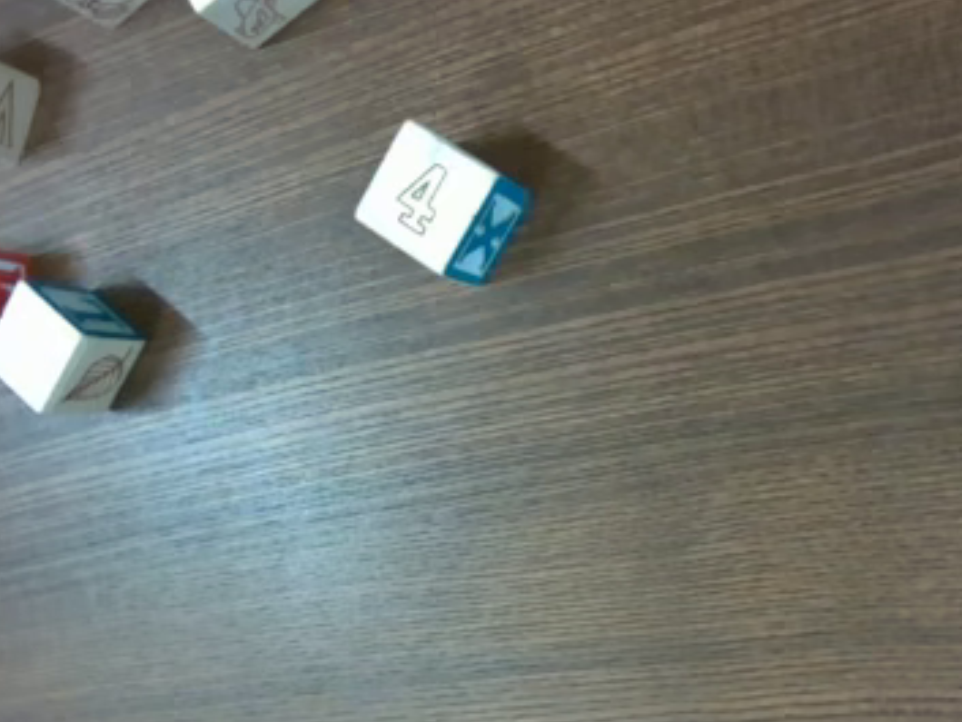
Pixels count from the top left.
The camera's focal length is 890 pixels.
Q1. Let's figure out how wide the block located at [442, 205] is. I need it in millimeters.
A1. approx. 39 mm

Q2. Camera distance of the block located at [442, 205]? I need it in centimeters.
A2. approx. 22.8 cm

